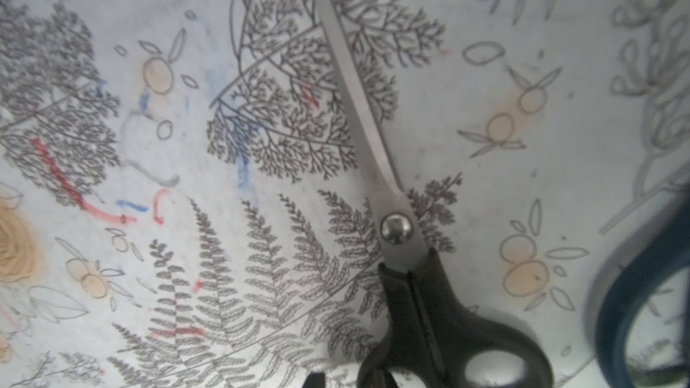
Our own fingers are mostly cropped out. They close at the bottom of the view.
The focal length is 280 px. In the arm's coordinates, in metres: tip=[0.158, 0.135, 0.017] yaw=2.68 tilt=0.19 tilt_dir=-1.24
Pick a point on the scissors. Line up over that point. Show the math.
Scissors: at (435, 336)
Where the gripper would land: (353, 367)
Gap right in the picture ≈ 0.027 m
Gap up in the picture ≈ 0.019 m
Picture right, in the arm's axes = (cos(yaw), sin(yaw)) = (cos(2.68), sin(2.68)) = (-0.895, 0.445)
Picture up, in the arm's axes = (-sin(yaw), cos(yaw)) = (-0.445, -0.895)
Move = gap right × picture right + gap up × picture up = 0.027 × (-0.895, 0.445) + 0.019 × (-0.445, -0.895) = (-0.033, -0.005) m
Target = tip + move = (0.158, 0.135) + (-0.033, -0.005) = (0.125, 0.130) m
Length of the move = √((-0.033)² + (-0.005)²) = 0.033 m
Already lined up (within 0.02 m)? 0.033 ≥ 0.02, so no
